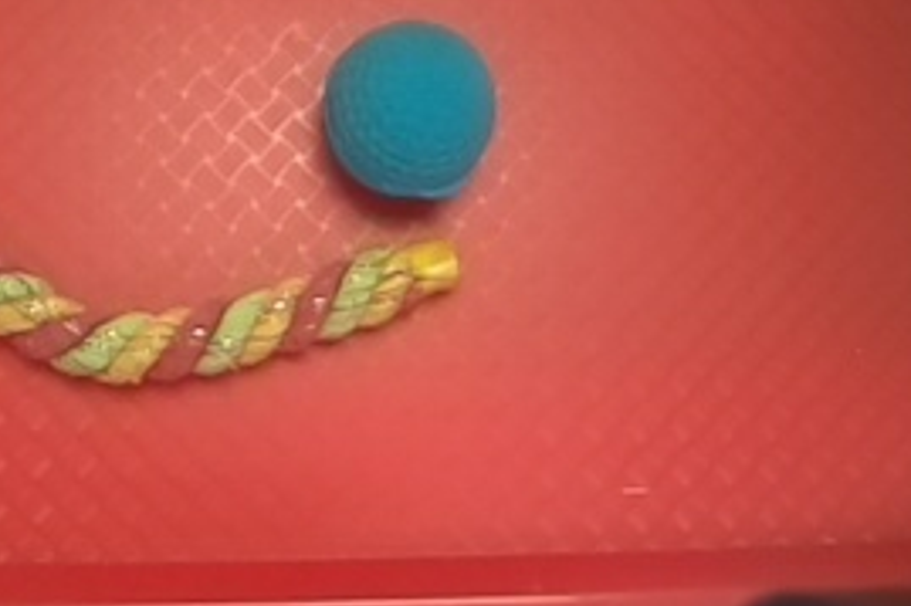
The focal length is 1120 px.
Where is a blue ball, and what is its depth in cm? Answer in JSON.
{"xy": [408, 106], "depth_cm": 25.5}
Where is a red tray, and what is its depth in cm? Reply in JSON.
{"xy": [760, 384], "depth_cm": 28.3}
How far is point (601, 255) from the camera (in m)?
0.284
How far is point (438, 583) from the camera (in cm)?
27.2
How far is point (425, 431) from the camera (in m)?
0.281
